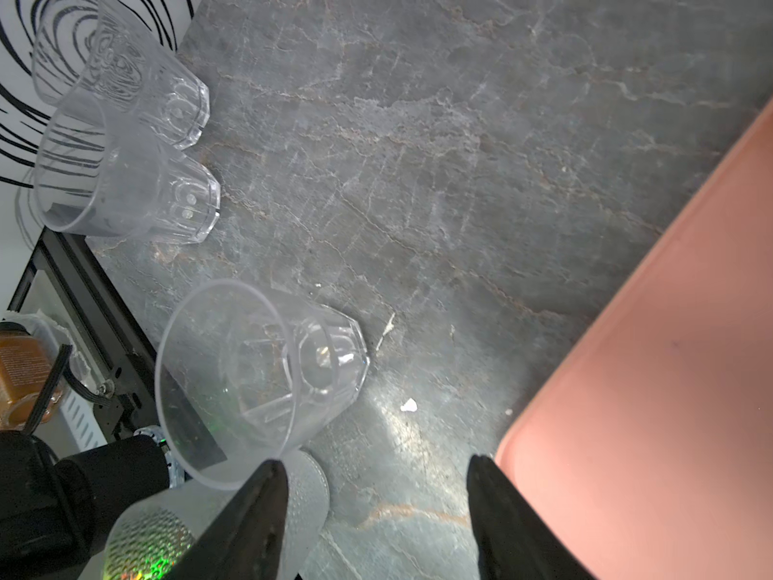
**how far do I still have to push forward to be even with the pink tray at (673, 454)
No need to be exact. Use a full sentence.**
The along-axis distance from the fingertips to the pink tray at (673, 454) works out to 36 mm.

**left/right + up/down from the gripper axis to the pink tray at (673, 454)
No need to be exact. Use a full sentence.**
The gripper should go 136 mm to the right and 41 mm down.

